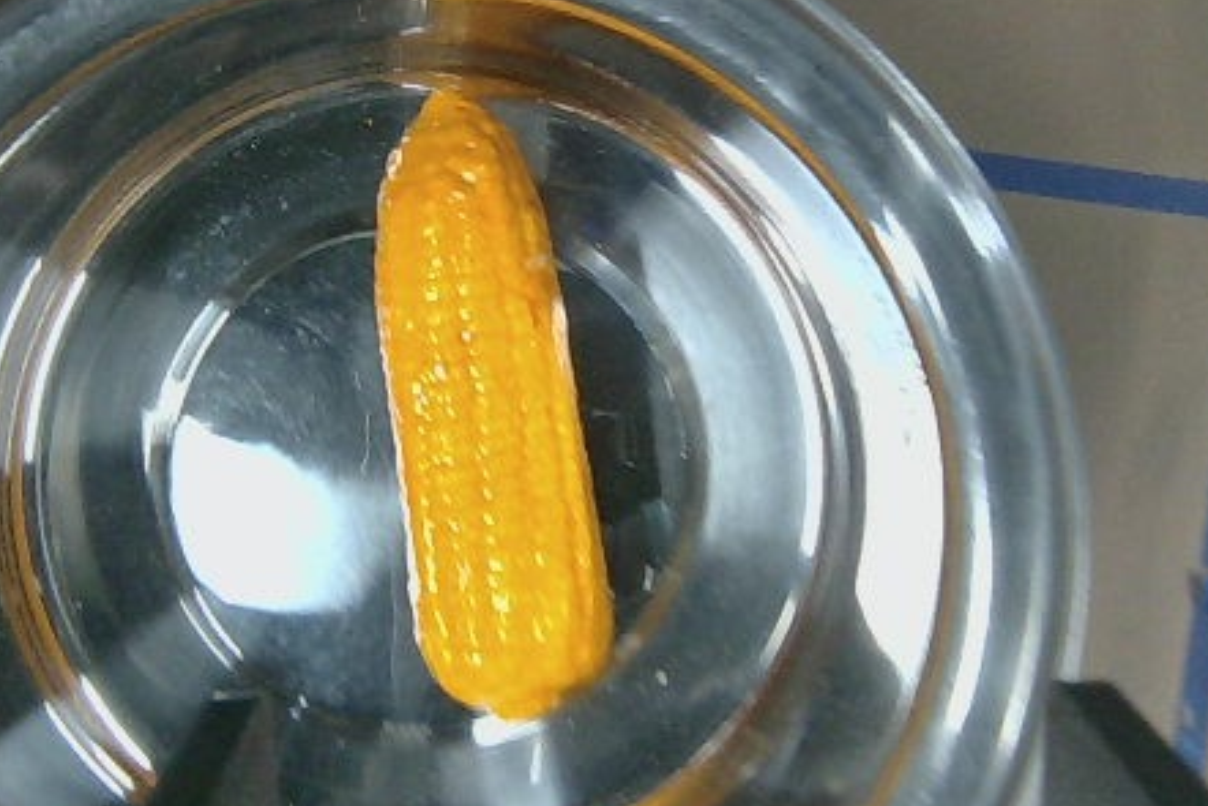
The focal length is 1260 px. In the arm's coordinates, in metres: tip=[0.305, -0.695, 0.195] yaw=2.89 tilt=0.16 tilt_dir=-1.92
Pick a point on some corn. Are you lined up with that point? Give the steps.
Corn: pixel (509, 591)
Spot straight below the gripper: (604, 562)
Offset right in the image: about -0.020 m
Offset up in the image: about -0.005 m
Image right, in the arm's axes = (cos(yaw), sin(yaw)) = (cos(2.89), sin(2.89)) = (-0.969, 0.249)
Image up, in the arm's axes = (-sin(yaw), cos(yaw)) = (-0.249, -0.969)
Move = offset right * image right + offset up * image up = -0.020 * (-0.969, 0.249) + (-0.005) * (-0.249, -0.969) = (0.021, 0.000) m
Goal = tip + move = (0.305, -0.695) + (0.021, 0.000) = (0.326, -0.695) m
Length of the move = sqrt(0.021^2 + 0.000^2) = 0.021 m
Lined up (within 0.02 m)? 0.021 >= 0.02, so no
